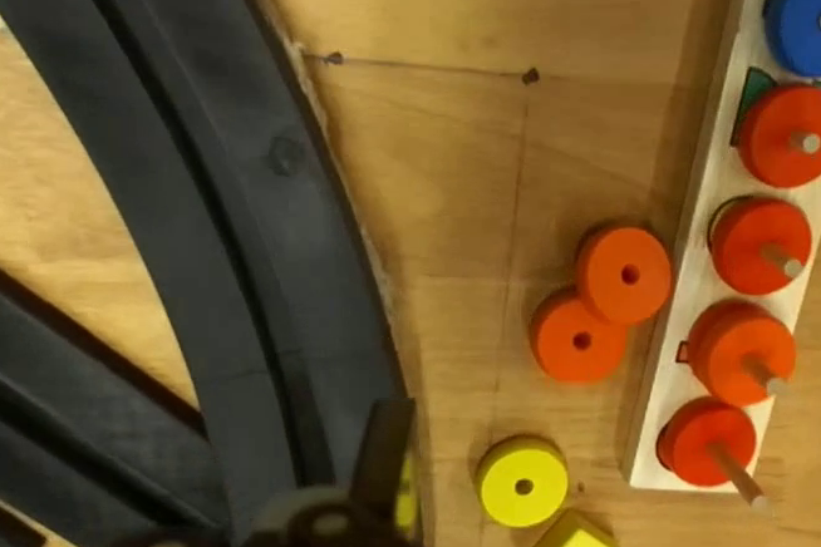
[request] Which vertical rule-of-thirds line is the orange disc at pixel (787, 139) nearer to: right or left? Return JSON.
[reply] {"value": "right"}
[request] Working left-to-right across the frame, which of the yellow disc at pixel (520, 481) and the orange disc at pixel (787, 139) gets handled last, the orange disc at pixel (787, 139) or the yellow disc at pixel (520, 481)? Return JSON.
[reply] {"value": "the orange disc"}
